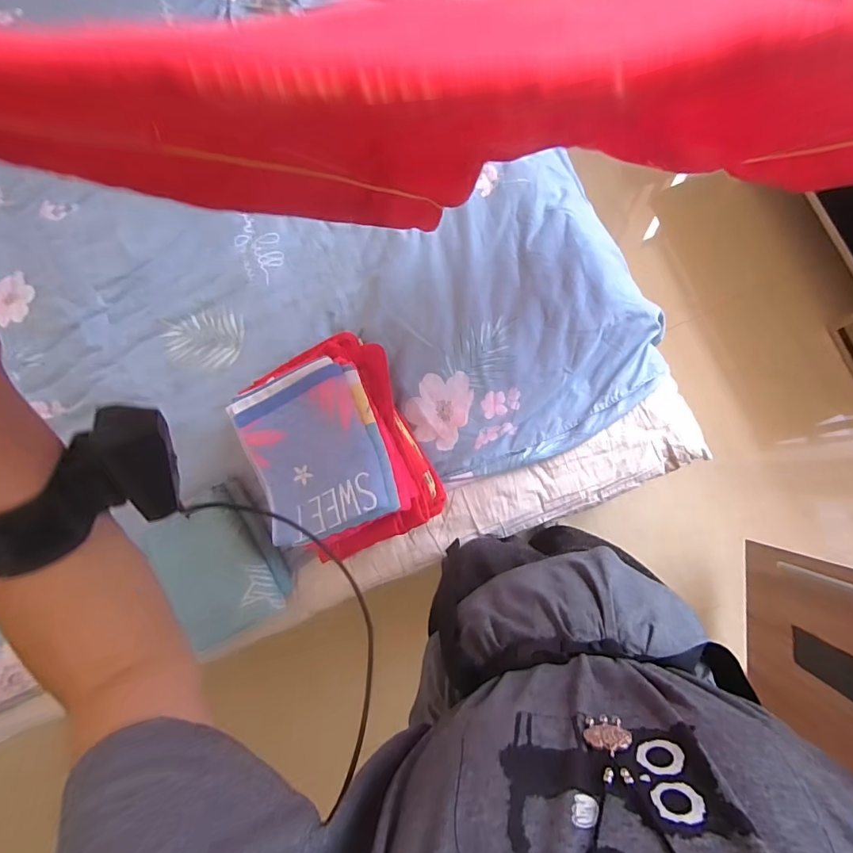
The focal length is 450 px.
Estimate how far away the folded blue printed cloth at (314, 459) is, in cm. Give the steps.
Edge pixels: (284, 374), (346, 530)
Actual size ≈ 27.9 cm
Size in the image = √((346 - 284)² + (530 - 374)²) = 168 px
Depth = focal length × actual size / size in the image = 450 × 27.9 / 168 = 74.7 cm
